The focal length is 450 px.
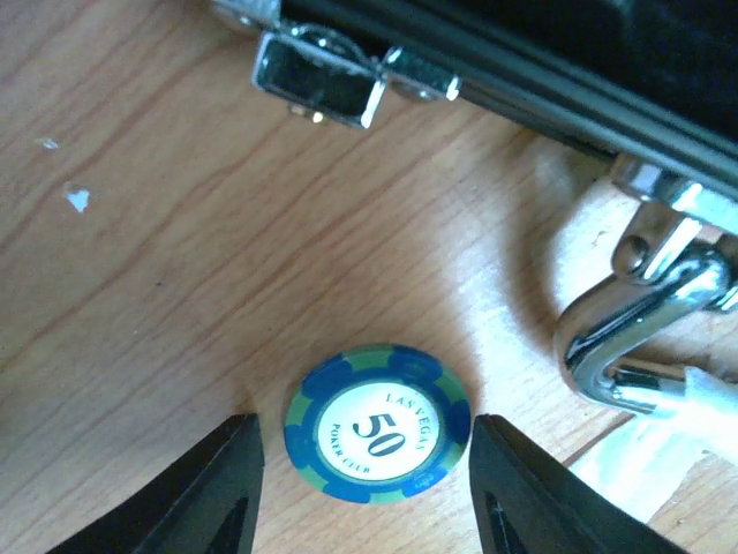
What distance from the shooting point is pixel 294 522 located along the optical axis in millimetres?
106

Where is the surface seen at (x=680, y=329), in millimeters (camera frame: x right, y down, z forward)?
(68, 11, 96)

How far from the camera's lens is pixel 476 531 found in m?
0.113

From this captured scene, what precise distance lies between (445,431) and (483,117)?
6.3 centimetres

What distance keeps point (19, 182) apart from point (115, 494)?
68 mm

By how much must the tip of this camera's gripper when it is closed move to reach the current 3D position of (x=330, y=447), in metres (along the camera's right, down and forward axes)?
(-0.008, 0.001, -0.001)

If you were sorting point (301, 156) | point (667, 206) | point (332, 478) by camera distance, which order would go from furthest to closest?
point (332, 478) → point (301, 156) → point (667, 206)

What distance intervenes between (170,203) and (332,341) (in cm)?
3.9

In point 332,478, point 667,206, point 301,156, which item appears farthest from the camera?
point 332,478

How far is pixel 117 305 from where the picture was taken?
0.273ft

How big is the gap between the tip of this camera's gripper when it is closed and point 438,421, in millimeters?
15

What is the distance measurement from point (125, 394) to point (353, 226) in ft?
0.187

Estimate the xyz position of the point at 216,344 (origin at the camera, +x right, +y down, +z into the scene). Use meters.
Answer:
(-0.029, 0.013, 0.088)

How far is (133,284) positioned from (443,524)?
0.091 metres

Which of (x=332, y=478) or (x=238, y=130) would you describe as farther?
(x=332, y=478)

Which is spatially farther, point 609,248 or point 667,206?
point 609,248

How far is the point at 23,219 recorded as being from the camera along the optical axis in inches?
3.00

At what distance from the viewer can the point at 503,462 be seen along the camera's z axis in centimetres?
7.3

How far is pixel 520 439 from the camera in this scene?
0.078 metres

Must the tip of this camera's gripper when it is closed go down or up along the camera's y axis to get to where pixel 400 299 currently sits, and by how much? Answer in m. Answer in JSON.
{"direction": "up", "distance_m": 0.030}

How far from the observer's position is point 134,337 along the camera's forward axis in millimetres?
86

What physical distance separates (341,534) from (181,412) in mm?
50

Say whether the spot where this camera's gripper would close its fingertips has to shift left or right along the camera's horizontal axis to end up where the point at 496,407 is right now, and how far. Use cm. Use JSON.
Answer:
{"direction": "right", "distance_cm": 2.8}

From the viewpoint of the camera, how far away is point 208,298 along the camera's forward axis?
84mm

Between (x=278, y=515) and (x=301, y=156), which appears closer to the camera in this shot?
(x=301, y=156)

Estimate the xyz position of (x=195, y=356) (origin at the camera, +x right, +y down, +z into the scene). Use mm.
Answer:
(-33, 15, 88)

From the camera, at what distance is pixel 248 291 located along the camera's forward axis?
0.084 metres
